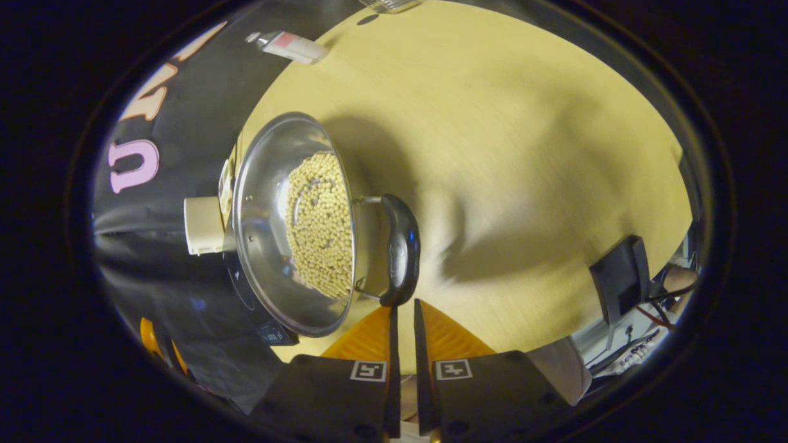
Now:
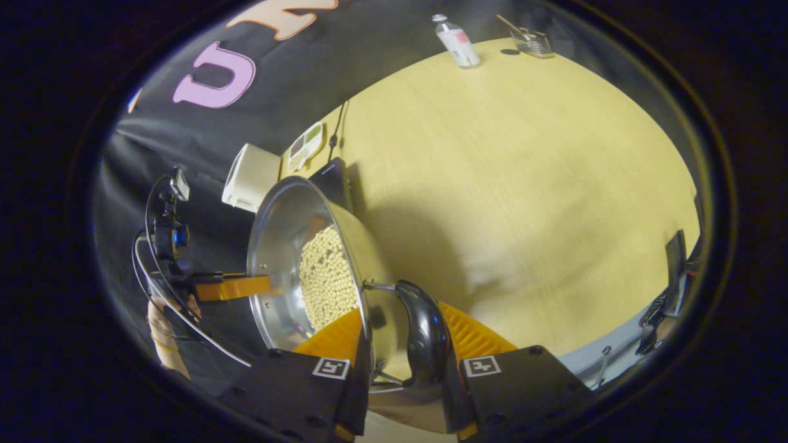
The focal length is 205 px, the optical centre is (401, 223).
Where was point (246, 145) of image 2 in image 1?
[185, 200]
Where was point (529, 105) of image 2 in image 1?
[357, 92]
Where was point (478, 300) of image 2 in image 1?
[344, 321]
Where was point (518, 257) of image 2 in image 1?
hidden
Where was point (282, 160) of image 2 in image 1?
[218, 200]
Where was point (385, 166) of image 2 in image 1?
hidden
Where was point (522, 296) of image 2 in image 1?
hidden
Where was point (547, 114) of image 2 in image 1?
[375, 97]
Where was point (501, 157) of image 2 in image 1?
[323, 182]
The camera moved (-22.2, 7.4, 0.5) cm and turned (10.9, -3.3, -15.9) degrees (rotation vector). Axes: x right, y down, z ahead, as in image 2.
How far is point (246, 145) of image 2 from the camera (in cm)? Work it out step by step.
In image 1: (185, 200)
Lens distortion: too large to triangulate
Depth by eye ≈ 52.2 cm
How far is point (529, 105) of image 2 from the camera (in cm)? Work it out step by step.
In image 1: (357, 92)
Lens distortion: too large to triangulate
Depth by eye ≈ 25.1 cm
